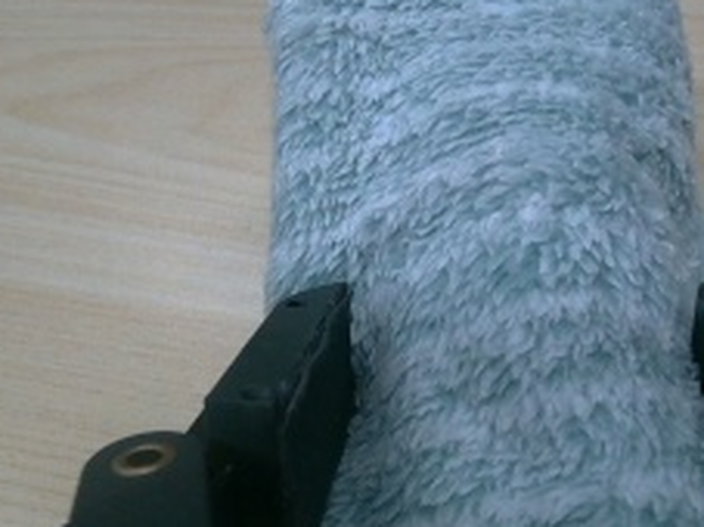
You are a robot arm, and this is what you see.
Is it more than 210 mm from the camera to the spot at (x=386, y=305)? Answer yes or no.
no
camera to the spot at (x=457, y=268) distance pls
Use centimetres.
approximately 8.8 cm
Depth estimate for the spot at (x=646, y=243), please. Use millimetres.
approximately 87 mm
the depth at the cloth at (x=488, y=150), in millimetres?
approximately 94 mm
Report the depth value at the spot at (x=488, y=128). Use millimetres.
approximately 96 mm
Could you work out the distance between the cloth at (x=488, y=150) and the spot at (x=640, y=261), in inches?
approximately 1.0 in
